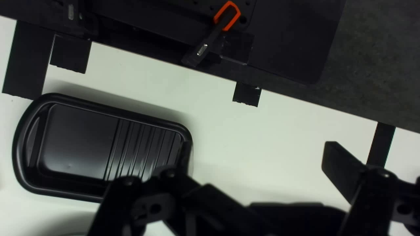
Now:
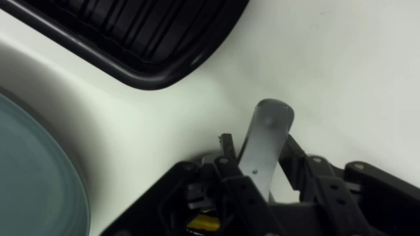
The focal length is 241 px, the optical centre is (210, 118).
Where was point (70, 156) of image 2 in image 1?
out of view
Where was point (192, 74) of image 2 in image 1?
hidden
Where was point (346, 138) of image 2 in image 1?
[265, 188]
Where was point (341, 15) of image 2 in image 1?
[235, 144]
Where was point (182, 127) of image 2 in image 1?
hidden
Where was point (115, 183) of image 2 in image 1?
out of view
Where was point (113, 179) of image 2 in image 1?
out of view
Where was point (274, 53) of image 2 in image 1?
[214, 168]
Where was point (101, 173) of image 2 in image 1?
out of view
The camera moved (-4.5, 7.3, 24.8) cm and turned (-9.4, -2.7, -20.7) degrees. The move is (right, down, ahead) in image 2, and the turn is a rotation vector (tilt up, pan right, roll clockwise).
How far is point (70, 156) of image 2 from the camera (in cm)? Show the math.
Same point in image 1: out of view, so can't triangulate
Estimated depth ≈ 19.2 cm
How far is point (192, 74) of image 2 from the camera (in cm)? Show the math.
Same point in image 1: hidden, so can't triangulate
Estimated depth ≈ 20.2 cm
